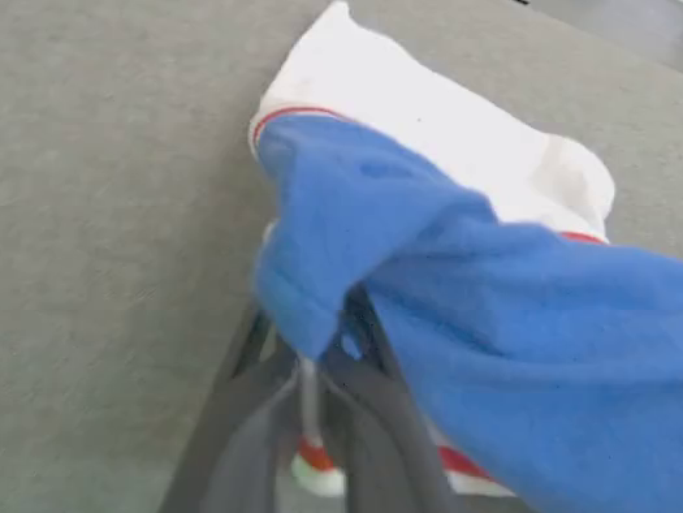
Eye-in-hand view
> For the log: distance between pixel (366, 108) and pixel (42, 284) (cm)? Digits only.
11.7
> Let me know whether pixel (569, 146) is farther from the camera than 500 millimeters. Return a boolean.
false
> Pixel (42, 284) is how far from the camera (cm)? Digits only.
14.4
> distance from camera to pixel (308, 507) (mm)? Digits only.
153
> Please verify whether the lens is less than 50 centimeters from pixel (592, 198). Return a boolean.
true
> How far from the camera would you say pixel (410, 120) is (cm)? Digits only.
21.9
